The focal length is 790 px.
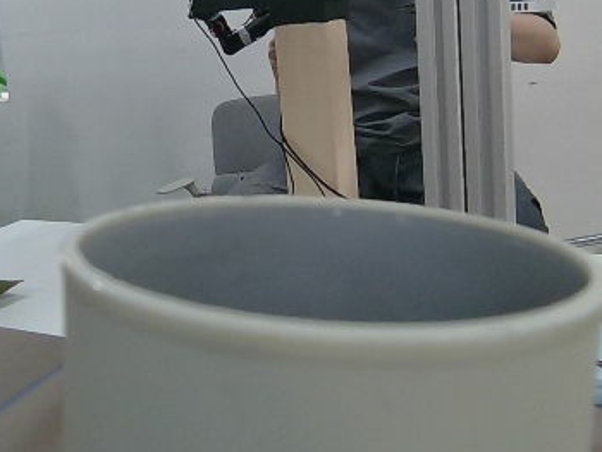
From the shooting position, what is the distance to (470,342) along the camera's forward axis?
80mm

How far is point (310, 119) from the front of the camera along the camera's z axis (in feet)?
4.377

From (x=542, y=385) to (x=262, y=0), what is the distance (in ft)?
4.211

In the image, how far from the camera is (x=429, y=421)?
0.077m

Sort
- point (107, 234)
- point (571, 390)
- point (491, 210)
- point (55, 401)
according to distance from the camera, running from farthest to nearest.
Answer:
point (55, 401) → point (491, 210) → point (107, 234) → point (571, 390)

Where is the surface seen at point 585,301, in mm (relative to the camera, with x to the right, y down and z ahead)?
(33, 9, 97)

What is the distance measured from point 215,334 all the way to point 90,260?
5.0 cm

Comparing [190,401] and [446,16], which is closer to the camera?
[190,401]

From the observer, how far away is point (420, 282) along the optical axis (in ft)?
0.490

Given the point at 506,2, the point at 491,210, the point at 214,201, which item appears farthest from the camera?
the point at 491,210

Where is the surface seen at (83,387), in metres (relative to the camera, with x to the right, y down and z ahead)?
(-0.023, 0.017, 0.086)

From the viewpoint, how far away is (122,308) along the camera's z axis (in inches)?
3.15

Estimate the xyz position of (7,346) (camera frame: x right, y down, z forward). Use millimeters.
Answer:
(-313, 129, 843)

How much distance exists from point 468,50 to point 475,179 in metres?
0.095

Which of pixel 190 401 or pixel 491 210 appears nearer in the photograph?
pixel 190 401

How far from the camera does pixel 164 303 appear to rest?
7.8 centimetres

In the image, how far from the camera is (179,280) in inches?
5.36

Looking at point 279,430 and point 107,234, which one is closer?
point 279,430

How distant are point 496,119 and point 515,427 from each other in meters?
0.518

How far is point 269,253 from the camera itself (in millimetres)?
142

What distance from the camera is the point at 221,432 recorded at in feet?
0.247

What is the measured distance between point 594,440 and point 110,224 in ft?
1.838

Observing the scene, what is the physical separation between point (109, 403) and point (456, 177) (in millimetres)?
540
